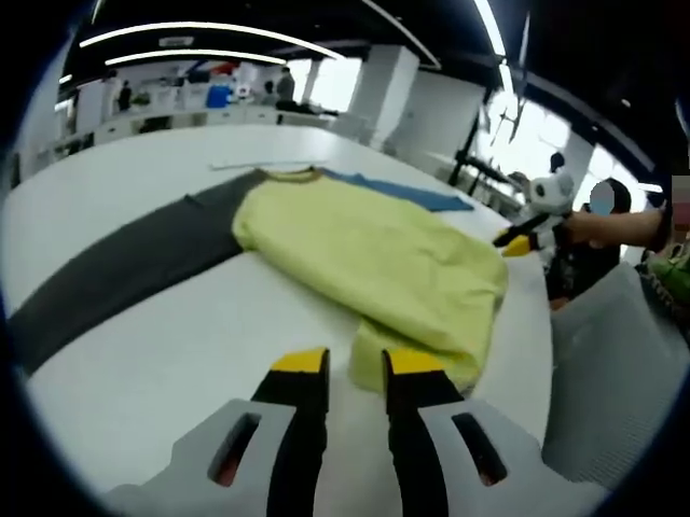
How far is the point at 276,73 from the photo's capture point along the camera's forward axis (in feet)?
14.808

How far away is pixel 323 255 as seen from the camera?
20.0cm

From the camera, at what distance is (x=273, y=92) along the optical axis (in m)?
3.453

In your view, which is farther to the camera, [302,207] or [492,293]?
[302,207]

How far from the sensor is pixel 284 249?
7.54 inches

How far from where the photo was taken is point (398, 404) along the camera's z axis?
66 millimetres

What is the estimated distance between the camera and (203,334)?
12.0 cm

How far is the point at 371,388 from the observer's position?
0.413 ft

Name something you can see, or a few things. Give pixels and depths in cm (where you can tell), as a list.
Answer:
- long-sleeved shirt (366,253): 23.4 cm
- white tabletop (140,355)
- dark grey sleeve (119,270)
- folded yellow hem (415,361): 9.4 cm

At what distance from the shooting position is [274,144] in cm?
57.6

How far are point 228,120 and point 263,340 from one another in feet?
7.552

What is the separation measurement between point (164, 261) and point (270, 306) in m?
0.111

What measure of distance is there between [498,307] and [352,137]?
2.744 m

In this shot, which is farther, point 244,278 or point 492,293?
point 492,293

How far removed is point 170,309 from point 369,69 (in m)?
5.036

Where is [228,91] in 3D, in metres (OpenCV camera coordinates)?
(-1.251, -1.615, 1.594)

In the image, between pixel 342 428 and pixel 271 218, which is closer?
pixel 342 428

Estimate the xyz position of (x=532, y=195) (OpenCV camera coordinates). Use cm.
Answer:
(32.0, -10.4, 31.0)
